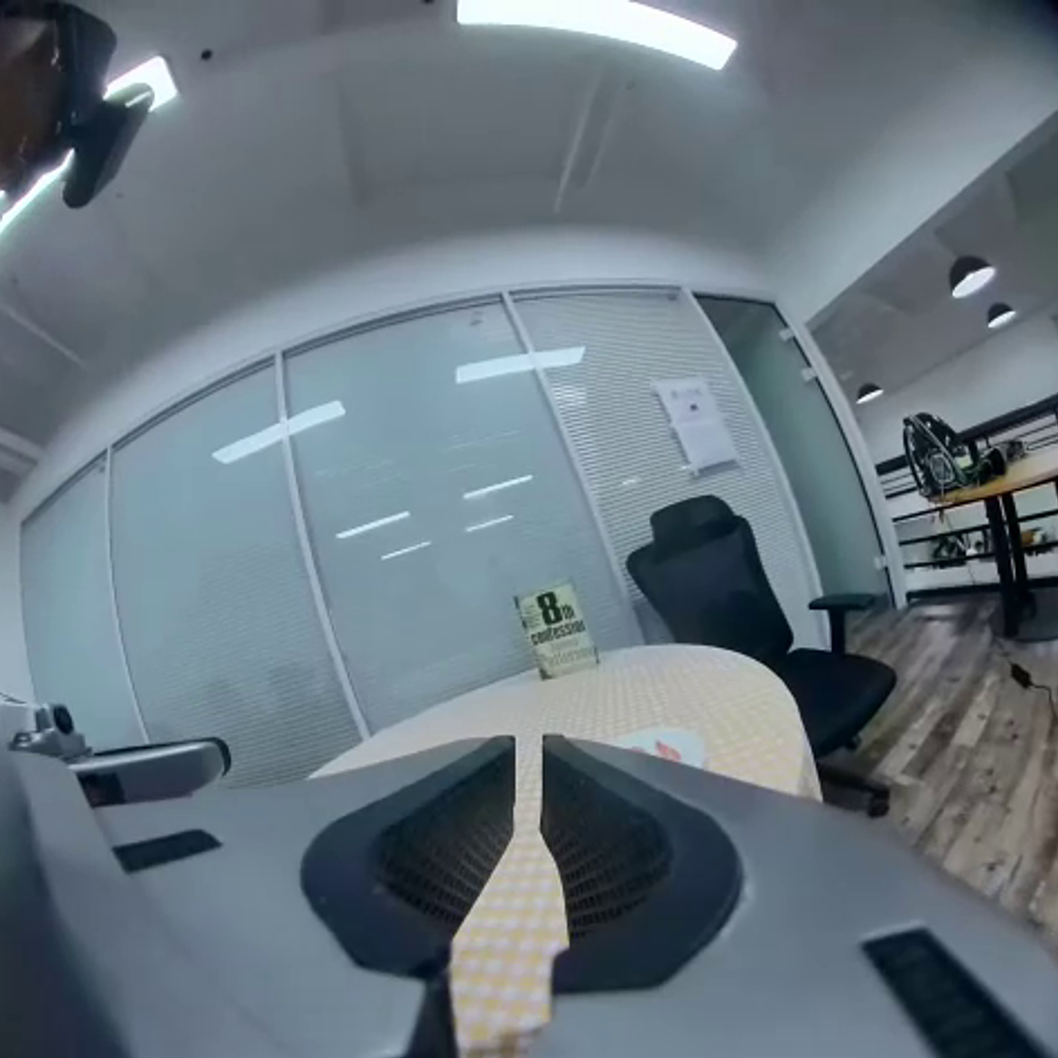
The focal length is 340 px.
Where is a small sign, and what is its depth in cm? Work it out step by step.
Pixel: (552, 615)
Opposite edges: (528, 640), (583, 622)
Size in pixels = sqrt((583 - 528)^2 + (640 - 622)^2) = 58 px
Real size: about 16.1 cm
Depth = focal length * real size / size in pixels = 340 * 16.1 / 58 = 94.4 cm
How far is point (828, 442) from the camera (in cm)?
173.4
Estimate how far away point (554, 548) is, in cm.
127.3
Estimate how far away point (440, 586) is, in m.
1.196
